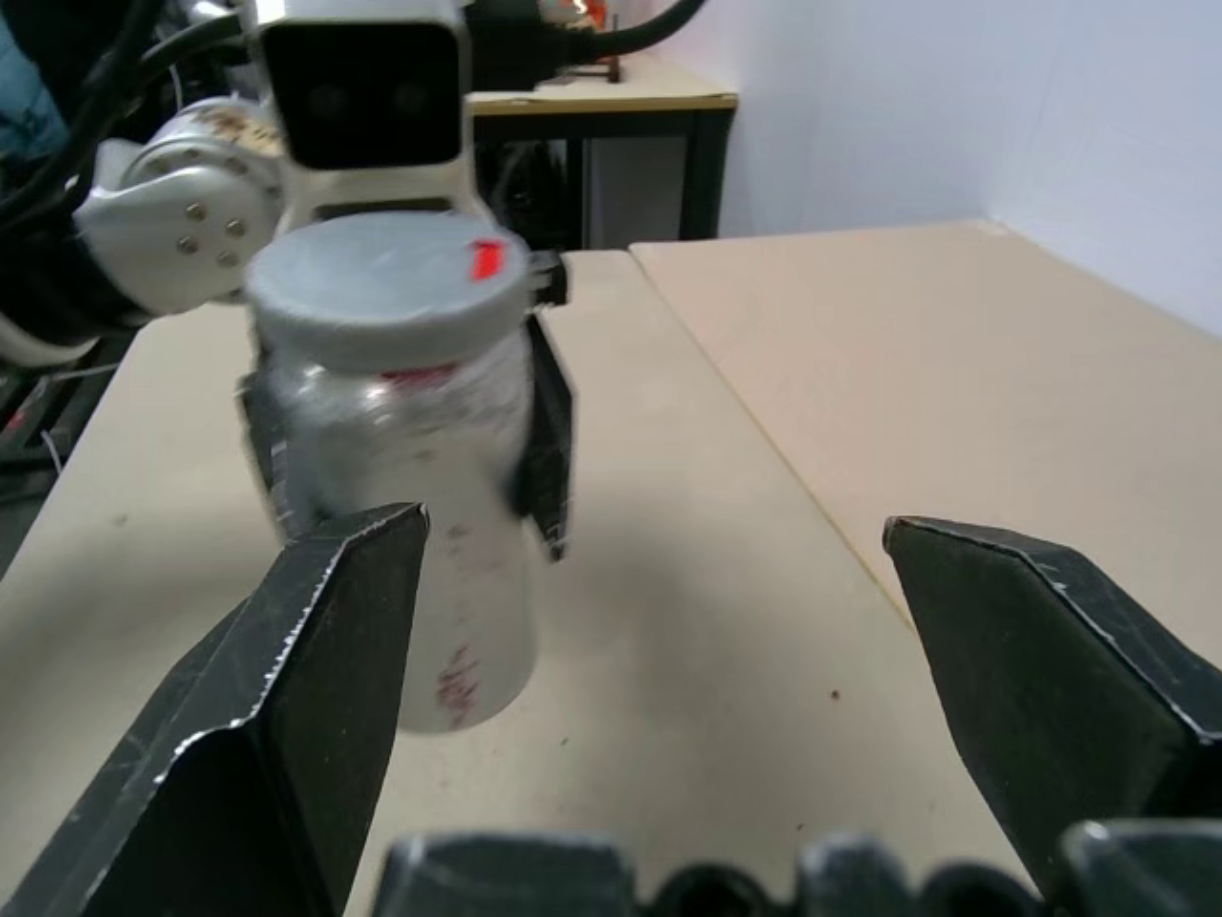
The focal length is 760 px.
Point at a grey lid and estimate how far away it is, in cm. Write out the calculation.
Position in the image: (367, 291)
Opposite edges: (253, 302), (527, 279)
Apparent span = sqrt((527 - 253)^2 + (302 - 279)^2) = 275 px
True span ≈ 4.6 cm
Depth = focal length * true span / apparent span = 760 * 4.6 / 275 = 12.7 cm
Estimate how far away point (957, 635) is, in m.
0.087
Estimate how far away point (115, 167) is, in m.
0.223
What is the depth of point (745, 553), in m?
0.379
